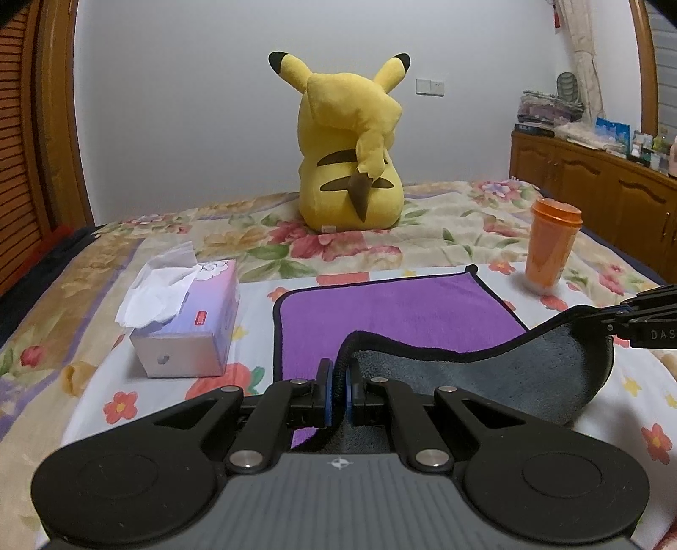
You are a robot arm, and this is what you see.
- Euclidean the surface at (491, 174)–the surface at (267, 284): 1.800 m
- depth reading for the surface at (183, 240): 0.654 m
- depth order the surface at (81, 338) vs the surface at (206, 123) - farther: the surface at (206, 123)
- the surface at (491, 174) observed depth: 1.719 m
